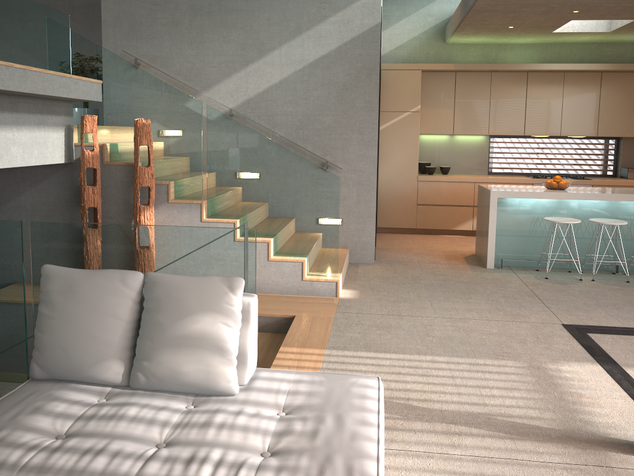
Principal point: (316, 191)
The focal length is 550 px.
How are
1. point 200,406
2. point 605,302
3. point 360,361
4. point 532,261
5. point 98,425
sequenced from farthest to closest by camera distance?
point 532,261, point 605,302, point 360,361, point 200,406, point 98,425

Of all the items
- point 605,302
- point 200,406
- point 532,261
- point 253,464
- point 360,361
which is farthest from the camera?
point 532,261

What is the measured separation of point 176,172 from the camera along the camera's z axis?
5.22m

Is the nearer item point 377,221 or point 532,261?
point 532,261

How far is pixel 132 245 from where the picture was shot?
3.09 m

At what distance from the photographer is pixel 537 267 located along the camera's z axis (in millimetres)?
6202

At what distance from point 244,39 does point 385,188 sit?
128 inches

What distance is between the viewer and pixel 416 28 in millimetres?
8663

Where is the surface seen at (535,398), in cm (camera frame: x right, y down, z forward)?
(126, 119, 316)

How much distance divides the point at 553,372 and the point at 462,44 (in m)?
6.22

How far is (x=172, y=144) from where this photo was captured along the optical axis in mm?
5197

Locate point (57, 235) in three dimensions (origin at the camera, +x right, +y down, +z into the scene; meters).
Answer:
(-1.49, 0.25, 3.14)

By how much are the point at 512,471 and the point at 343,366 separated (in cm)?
131

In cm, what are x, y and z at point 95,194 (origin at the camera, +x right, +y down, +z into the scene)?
(-205, 2, 506)

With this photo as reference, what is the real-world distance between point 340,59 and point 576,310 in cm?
355

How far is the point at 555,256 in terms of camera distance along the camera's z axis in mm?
6339

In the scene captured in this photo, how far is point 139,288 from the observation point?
2455 mm

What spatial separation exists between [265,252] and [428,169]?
164 inches

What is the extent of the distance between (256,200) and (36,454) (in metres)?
3.43

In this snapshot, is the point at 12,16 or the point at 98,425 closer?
the point at 98,425

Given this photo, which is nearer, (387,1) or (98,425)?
(98,425)

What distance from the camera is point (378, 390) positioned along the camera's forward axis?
241 centimetres

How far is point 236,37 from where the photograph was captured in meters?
6.35
